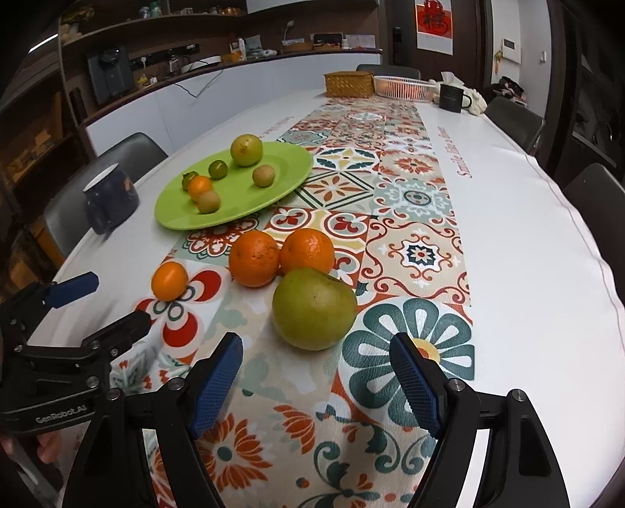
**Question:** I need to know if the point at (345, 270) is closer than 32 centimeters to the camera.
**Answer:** yes

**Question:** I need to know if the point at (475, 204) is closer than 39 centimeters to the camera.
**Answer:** yes

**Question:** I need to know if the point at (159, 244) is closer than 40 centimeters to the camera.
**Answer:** yes

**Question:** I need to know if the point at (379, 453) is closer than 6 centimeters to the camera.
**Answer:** no

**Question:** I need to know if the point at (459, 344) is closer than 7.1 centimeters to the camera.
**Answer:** no

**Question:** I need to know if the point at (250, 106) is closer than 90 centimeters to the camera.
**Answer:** no

